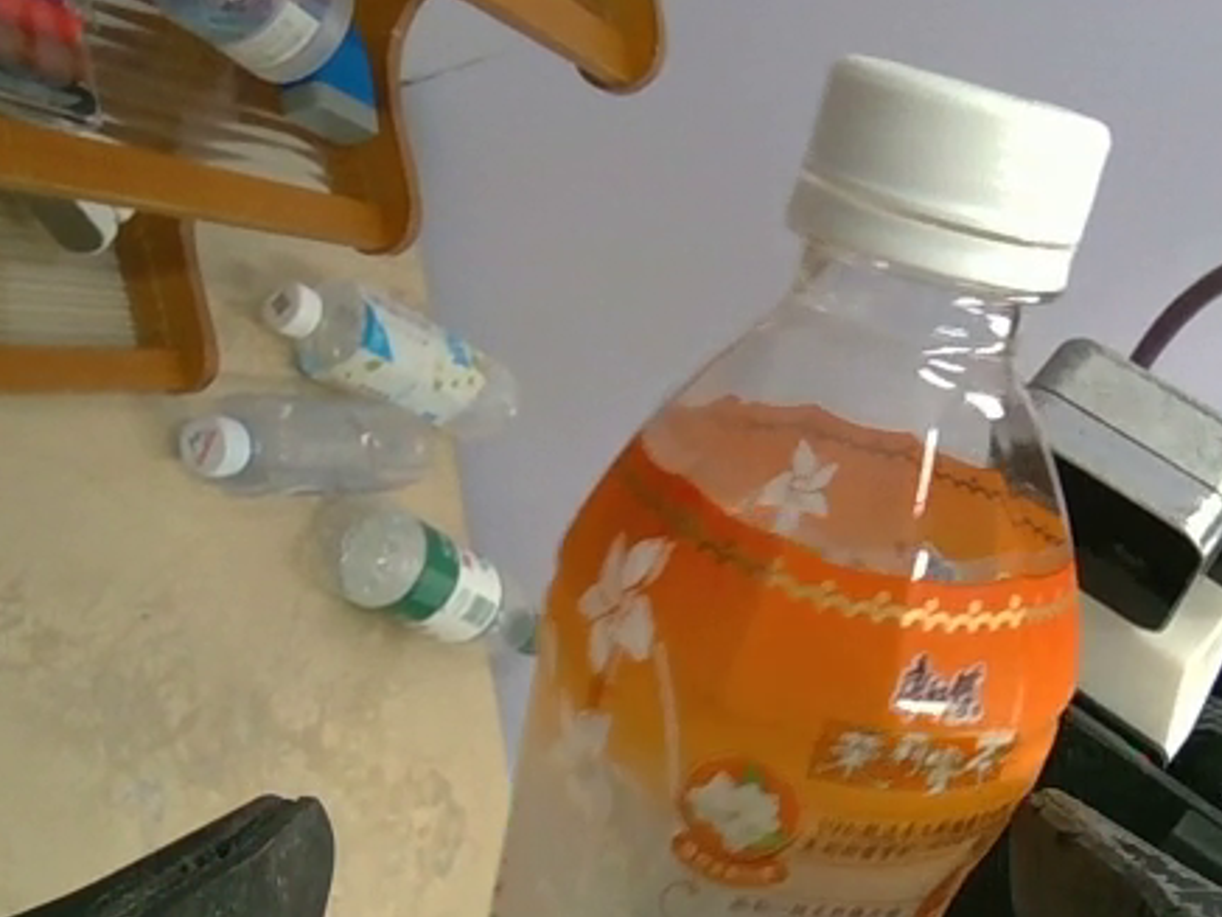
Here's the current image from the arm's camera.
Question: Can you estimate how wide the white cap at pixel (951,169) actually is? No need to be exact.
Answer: 17 mm

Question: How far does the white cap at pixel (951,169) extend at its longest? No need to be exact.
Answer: 28 mm

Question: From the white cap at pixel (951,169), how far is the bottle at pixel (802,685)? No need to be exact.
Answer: 50 mm

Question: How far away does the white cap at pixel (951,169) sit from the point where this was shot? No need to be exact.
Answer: 113 mm

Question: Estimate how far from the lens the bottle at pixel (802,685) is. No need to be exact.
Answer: 114 mm

